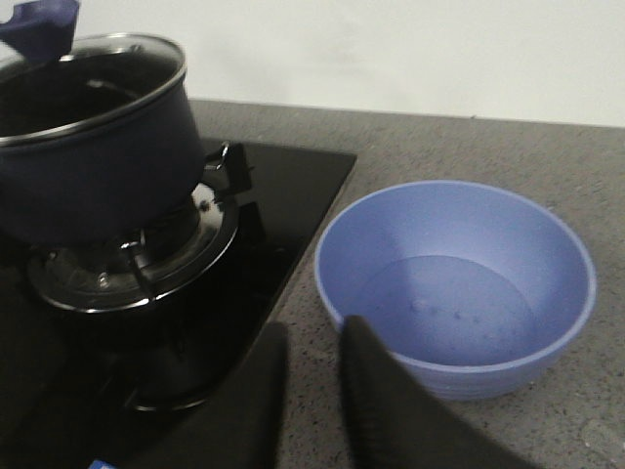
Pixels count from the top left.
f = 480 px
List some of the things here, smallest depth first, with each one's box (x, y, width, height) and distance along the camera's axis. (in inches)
1. black gas stove: [0, 144, 355, 325]; 12.3 in
2. blue plastic bowl: [315, 181, 281, 219]; 12.6 in

